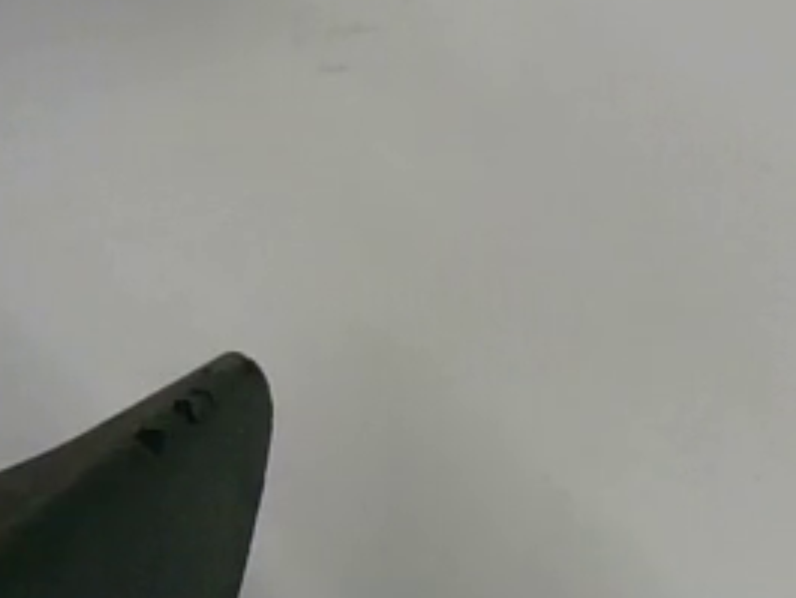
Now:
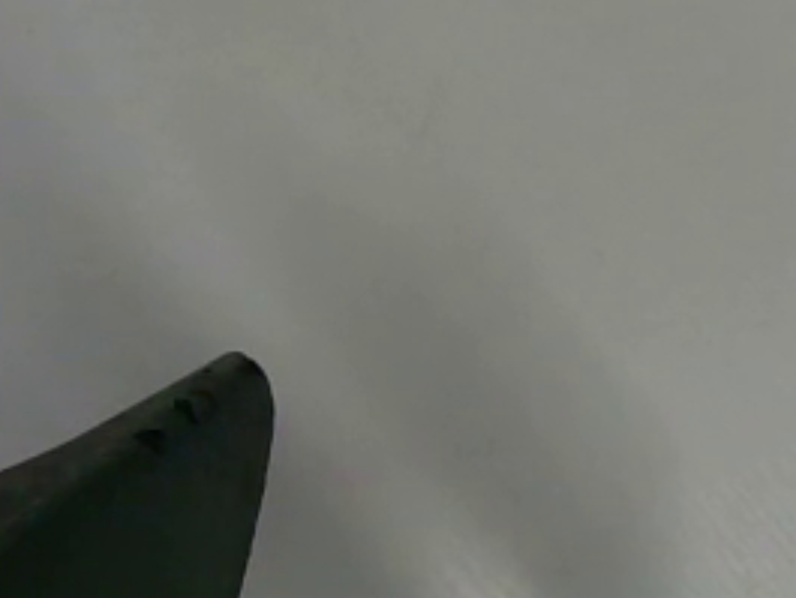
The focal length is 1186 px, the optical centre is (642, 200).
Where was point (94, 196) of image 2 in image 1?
hidden
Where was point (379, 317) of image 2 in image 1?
[345, 574]
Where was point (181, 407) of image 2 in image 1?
on the gripper
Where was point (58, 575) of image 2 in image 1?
on the gripper
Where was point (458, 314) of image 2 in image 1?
[420, 560]
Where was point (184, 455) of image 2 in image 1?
on the gripper
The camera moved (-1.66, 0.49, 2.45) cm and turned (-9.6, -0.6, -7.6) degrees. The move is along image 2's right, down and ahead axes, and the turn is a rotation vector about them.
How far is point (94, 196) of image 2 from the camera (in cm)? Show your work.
Same point in image 1: hidden, so can't triangulate
Depth ≈ 27.3 cm
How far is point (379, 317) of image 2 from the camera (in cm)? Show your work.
Same point in image 1: (345, 574)
Lens distortion: small
Without the rotation = (345, 574) rotated by (9.6, 0.6, 7.6) degrees = (336, 325)
Shift in x = 336 − 379 = -43 px
Pixels from centre = 336 − 642 = -306 px
Depth = (focal length × move right − pixels from centre × move ahead) / shift = (1186 × (-1.66) − (-306) × 2.45) / (-43) = (-1968.76 − (-749.7)) / (-43) = -1219.06 / (-43) = 28.4 cm
